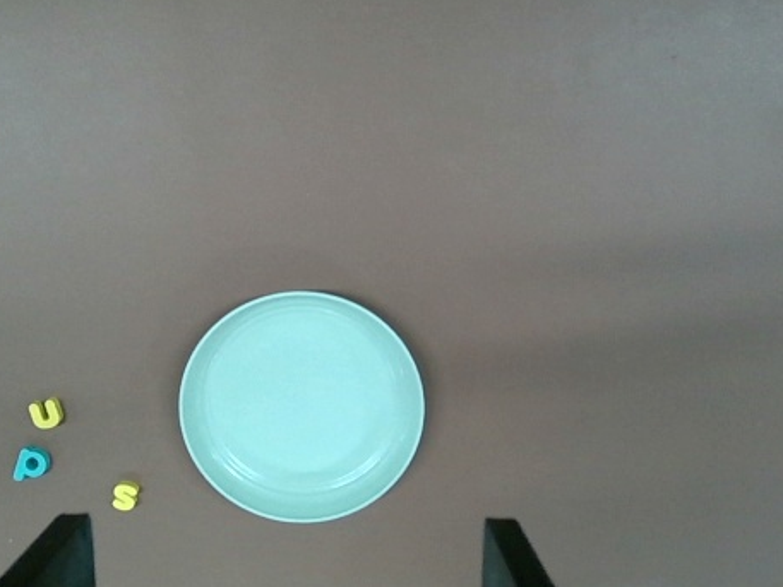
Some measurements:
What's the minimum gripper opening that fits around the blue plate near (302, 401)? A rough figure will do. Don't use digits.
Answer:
Twenty centimetres
